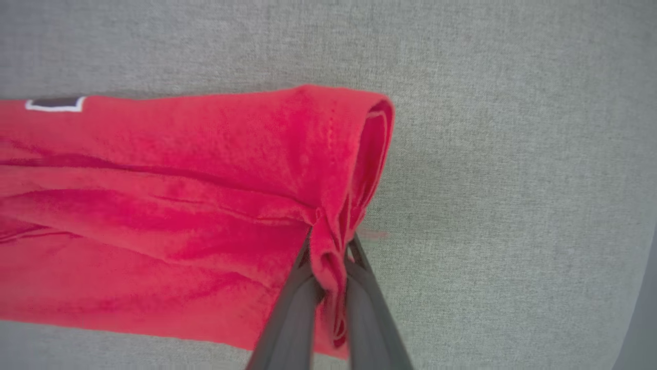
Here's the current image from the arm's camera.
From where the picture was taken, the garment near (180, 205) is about 129 mm away.
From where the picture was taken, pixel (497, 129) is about 144 mm away.
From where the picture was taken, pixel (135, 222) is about 132 mm away.
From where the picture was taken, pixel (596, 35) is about 144 mm away.
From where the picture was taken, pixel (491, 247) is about 152 mm away.
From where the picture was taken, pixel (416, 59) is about 138 mm away.
